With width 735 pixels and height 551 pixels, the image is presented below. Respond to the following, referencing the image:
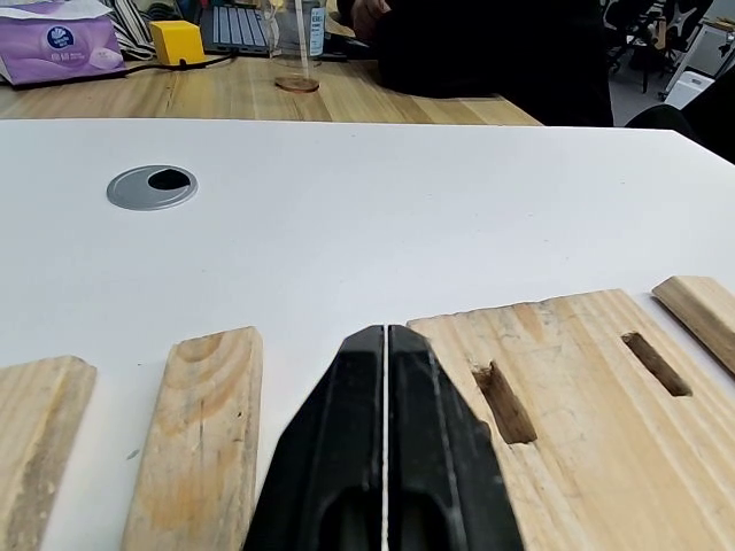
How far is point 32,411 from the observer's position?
0.424 ft

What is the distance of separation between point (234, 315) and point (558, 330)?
6.76 inches

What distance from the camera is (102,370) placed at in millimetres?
160

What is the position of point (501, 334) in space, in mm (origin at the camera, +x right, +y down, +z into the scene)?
(61, 16, 171)

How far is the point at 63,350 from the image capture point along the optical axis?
164 mm

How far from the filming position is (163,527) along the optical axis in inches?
4.37

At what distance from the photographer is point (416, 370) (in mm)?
74

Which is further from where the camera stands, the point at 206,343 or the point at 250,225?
the point at 250,225

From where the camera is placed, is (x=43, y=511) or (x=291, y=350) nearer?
(x=43, y=511)

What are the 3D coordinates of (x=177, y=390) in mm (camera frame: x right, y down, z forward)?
(-81, 36, 141)

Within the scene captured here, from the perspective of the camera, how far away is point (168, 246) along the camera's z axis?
0.728ft

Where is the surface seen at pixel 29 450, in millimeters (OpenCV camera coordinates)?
(-123, 52, 121)

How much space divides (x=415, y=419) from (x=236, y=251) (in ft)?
0.646

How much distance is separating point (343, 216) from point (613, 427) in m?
0.210

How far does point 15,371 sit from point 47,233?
120 millimetres

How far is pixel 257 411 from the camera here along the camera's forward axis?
0.152 m

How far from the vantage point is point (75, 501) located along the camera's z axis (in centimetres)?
12.5

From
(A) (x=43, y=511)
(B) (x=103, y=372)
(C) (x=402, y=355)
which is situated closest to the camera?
(C) (x=402, y=355)

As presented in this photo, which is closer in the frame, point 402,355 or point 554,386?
point 402,355

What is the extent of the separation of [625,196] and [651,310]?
6.57 inches

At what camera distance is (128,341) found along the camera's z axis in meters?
0.172

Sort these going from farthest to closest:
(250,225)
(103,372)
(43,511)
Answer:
(250,225) > (103,372) > (43,511)

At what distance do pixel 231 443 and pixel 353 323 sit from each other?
0.089 m
